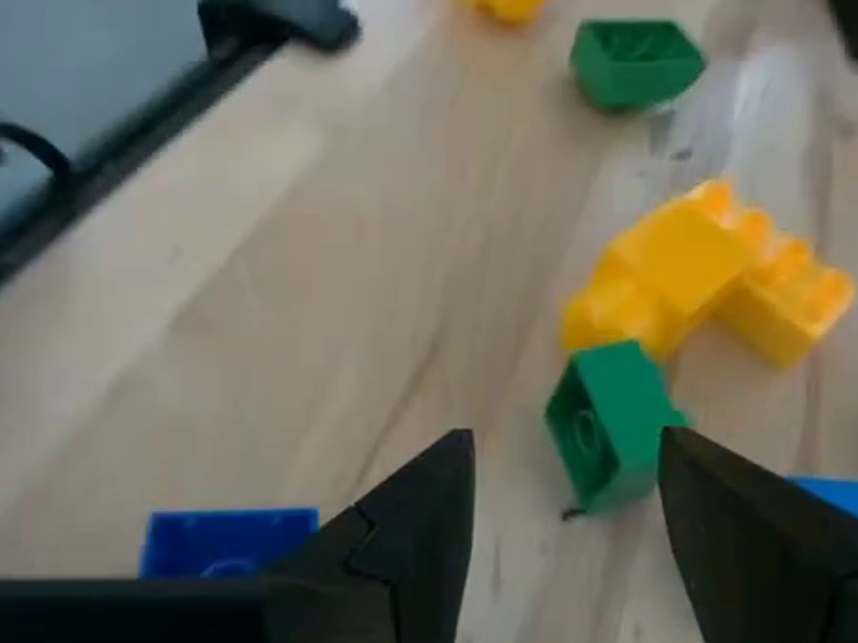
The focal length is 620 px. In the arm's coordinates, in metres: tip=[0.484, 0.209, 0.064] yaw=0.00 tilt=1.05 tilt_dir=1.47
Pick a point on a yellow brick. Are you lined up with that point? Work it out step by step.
Yellow brick: pixel (708, 276)
Spot straight below the gripper: (513, 556)
Error right in the image ≈ 0.051 m
Error up in the image ≈ 0.071 m
Image right, in the arm's axes = (cos(yaw), sin(yaw)) = (cos(0.00), sin(0.00)) = (1.000, 0.000)
Image up, in the arm's axes = (-sin(yaw), cos(yaw)) = (0.000, 1.000)
Move = error right × image right + error up × image up = 0.051 × (1.000, 0.000) + 0.071 × (0.000, 1.000) = (0.051, 0.071) m
Goal = tip + move = (0.484, 0.209) + (0.051, 0.071) = (0.535, 0.280) m
Distance to move = √(0.051² + 0.071²) = 0.087 m
Lined up (within 0.02 m)? 0.087 ≥ 0.02, so no
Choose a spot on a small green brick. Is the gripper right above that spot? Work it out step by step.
Small green brick: pixel (607, 428)
Spot straight below the gripper: (513, 556)
Error right in the image ≈ 0.017 m
Error up in the image ≈ 0.019 m
Image right, in the arm's axes = (cos(yaw), sin(yaw)) = (cos(0.00), sin(0.00)) = (1.000, 0.000)
Image up, in the arm's axes = (-sin(yaw), cos(yaw)) = (0.000, 1.000)
Move = error right × image right + error up × image up = 0.017 × (1.000, 0.000) + 0.019 × (0.000, 1.000) = (0.017, 0.019) m
Goal = tip + move = (0.484, 0.209) + (0.017, 0.019) = (0.501, 0.228) m
Distance to move = √(0.017² + 0.019²) = 0.025 m
Lined up (within 0.02 m)? 0.025 ≥ 0.02, so no
